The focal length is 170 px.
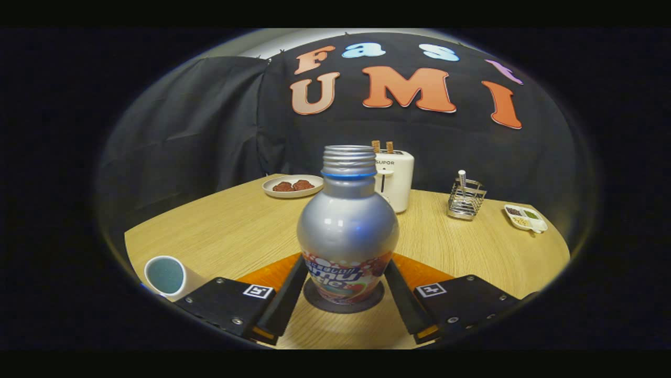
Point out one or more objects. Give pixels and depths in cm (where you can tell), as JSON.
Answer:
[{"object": "white cup", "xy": [165, 276]}, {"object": "wooden table", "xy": [225, 231], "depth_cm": 31.5}, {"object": "white toaster", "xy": [396, 178], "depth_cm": 39.2}, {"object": "dark round coaster", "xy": [318, 301]}, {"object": "silver bottle", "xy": [347, 226], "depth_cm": 8.9}, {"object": "wire rack", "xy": [465, 199]}]

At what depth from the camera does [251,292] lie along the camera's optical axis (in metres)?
0.070

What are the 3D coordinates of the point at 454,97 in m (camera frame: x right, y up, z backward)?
(0.434, 0.431, -0.439)

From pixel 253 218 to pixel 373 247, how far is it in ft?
1.214

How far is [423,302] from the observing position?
0.064 m

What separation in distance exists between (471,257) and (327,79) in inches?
36.70

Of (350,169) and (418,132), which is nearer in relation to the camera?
(350,169)

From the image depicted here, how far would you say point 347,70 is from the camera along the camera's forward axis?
0.581m

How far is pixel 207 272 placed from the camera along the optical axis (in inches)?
7.47

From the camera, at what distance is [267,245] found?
0.280 m

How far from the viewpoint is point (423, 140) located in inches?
22.95

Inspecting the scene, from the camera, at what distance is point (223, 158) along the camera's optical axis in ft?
2.307

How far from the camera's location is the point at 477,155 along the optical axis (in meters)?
0.490

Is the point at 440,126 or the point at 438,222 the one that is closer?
the point at 438,222

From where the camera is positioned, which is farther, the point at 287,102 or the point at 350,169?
the point at 287,102

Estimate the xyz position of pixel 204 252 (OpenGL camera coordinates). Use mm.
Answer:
(-263, -124, -235)

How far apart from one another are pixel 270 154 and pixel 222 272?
0.817m

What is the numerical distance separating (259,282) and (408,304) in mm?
93
